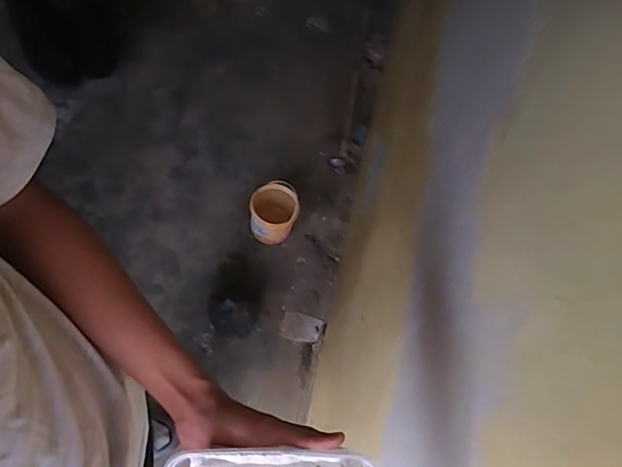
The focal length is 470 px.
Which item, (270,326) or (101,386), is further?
(270,326)

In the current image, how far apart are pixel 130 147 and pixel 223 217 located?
1.290 feet

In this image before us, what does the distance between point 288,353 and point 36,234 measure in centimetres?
115.2

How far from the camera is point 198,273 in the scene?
4.930 feet

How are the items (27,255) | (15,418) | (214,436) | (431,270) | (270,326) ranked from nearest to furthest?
(15,418) < (27,255) < (214,436) < (431,270) < (270,326)

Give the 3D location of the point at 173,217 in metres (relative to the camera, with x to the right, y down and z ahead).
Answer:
(-0.456, -0.053, 1.536)

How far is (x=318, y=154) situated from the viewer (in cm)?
175.1

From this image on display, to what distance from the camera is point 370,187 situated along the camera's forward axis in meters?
1.654

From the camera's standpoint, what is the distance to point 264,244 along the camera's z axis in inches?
61.71

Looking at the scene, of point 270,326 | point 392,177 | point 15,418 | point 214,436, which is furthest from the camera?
point 392,177

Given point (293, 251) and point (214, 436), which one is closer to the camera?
point (214, 436)

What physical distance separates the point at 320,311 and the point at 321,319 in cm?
2.6

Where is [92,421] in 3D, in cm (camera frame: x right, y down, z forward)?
(-17.7, 15.3, 38.0)

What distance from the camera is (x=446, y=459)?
1.637ft

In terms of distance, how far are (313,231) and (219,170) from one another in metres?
0.399

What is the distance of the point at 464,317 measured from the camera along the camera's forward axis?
54.3cm

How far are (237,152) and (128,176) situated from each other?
39.2cm

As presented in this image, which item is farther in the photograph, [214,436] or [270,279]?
[270,279]

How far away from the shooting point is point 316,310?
151.2cm

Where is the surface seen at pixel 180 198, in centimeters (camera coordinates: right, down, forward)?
(-44.1, -11.7, 157.0)

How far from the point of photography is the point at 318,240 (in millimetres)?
1623

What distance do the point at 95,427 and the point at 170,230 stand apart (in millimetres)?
1190

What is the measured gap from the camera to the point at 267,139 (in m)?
1.738
